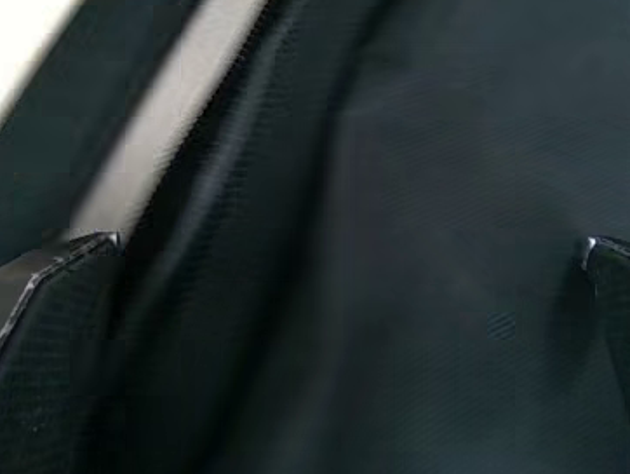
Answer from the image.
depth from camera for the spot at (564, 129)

approx. 0.113 m

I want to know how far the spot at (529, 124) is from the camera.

approx. 0.112 m

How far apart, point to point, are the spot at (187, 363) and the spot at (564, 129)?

approx. 0.071 m

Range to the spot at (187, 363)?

approx. 0.098 m

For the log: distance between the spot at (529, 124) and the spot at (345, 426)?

approx. 0.056 m

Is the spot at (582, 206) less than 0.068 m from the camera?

no

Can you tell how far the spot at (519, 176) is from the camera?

approx. 0.109 m

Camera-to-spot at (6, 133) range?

approx. 0.095 m

